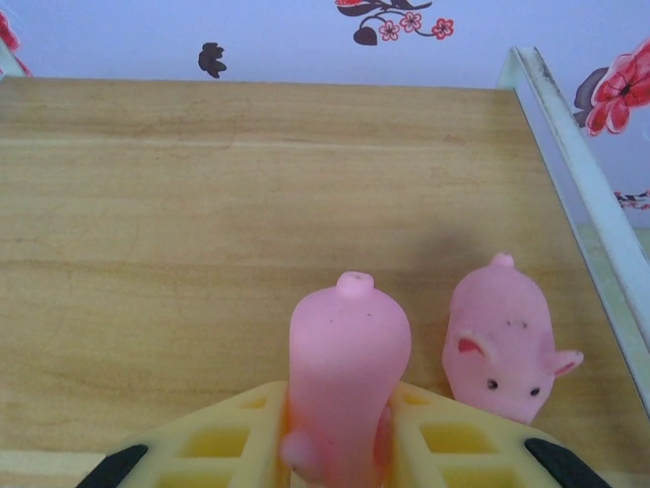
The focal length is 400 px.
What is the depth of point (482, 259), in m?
0.15
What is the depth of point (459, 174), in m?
0.18
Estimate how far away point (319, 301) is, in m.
0.08
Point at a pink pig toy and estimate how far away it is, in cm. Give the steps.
Location: (502, 361)
Edges: (453, 390), (546, 304)
Apparent size = sqrt((546 - 453)^2 + (390 - 304)^2) = 127 px
True size: about 3.7 cm
Distance = focal length * true size / apparent size = 400 * 3.7 / 127 = 11.7 cm
